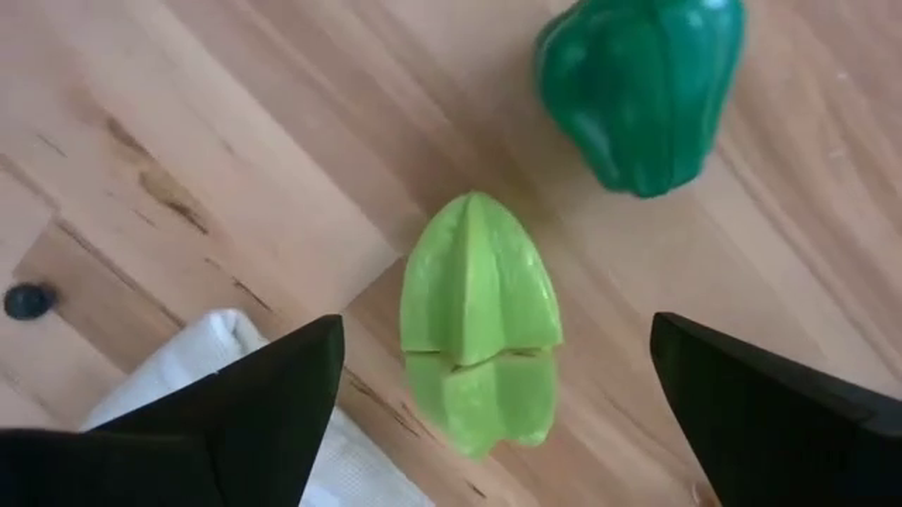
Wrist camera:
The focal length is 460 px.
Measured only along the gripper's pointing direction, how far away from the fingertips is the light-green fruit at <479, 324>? 0.7 inches
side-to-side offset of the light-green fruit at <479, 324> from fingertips 0.2 inches to the left
